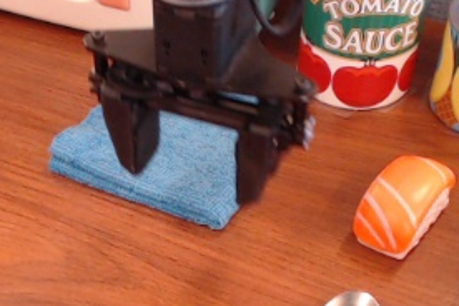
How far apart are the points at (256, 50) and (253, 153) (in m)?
0.043
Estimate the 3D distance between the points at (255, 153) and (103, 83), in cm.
7.2
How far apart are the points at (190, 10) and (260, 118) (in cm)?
5.6
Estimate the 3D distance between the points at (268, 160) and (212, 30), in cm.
6.3
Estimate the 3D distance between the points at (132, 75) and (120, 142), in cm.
3.2
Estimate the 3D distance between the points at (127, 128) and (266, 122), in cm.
6.6
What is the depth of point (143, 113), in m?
0.457
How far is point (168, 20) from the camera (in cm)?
39.3
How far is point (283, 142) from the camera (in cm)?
42.3
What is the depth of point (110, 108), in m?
0.440
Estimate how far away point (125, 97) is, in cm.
43.3
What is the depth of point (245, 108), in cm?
42.4
